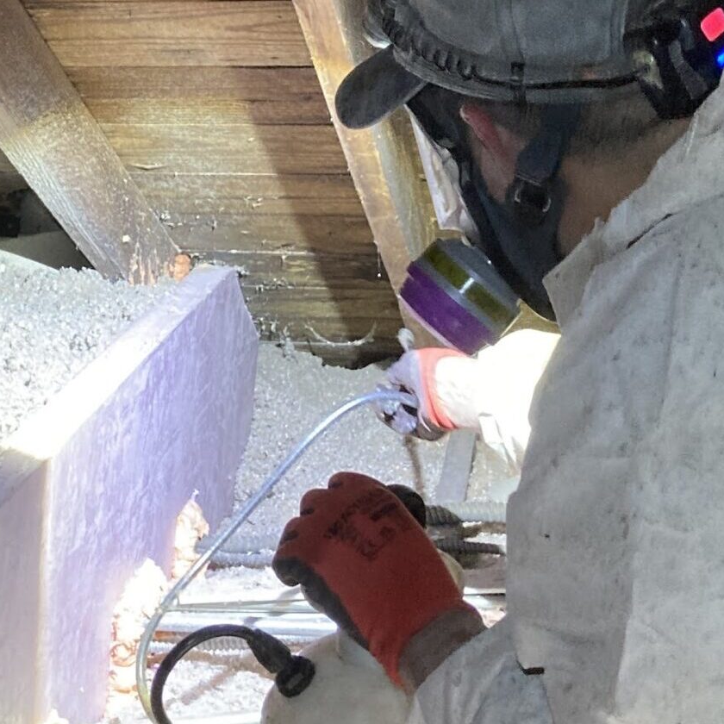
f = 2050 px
### So how far away from us is the black respirator strap @ (527, 210) in this picture?
approx. 152 cm

### So how far away from us is the respirator strap @ (543, 169) in this picture?
approx. 148 cm

### So how far away from us is pixel (518, 41) in this picture?
approx. 144 cm

